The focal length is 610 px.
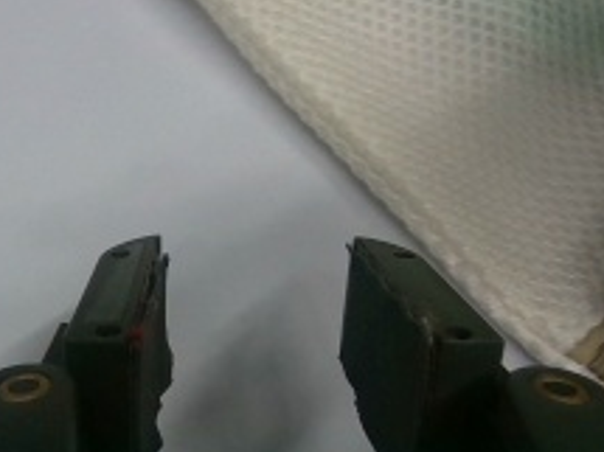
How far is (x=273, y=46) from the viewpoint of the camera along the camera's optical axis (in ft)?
0.515

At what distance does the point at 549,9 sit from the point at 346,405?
0.123 m

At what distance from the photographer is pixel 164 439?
112 millimetres

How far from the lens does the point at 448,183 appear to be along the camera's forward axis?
0.489ft

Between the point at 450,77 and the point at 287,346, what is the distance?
0.085 meters

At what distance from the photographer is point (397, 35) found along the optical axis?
0.557 feet

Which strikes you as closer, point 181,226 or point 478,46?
point 181,226

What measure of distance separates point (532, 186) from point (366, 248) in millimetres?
71

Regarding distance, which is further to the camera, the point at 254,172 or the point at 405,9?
the point at 405,9

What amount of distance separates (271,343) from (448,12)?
0.104 metres

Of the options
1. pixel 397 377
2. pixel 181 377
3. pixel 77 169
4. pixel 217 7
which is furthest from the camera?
pixel 217 7

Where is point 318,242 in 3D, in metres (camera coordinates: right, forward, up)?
(0.003, 0.140, -0.004)

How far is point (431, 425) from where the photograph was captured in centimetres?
7.5

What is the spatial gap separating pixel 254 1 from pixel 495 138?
7.0 cm

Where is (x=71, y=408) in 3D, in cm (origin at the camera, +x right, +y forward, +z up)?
(-2.5, 6.3, -2.0)

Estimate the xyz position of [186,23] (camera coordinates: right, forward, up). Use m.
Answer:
(-0.032, 0.170, 0.056)

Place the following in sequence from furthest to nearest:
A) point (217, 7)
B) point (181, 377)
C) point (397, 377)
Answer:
1. point (217, 7)
2. point (181, 377)
3. point (397, 377)

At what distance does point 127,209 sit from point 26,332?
0.036 meters

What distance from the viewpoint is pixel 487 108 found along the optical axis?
165mm

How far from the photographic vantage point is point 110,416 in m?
0.070

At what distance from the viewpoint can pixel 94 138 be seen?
146 millimetres

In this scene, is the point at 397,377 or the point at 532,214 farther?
the point at 532,214

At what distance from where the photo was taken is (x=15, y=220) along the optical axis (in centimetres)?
13.1
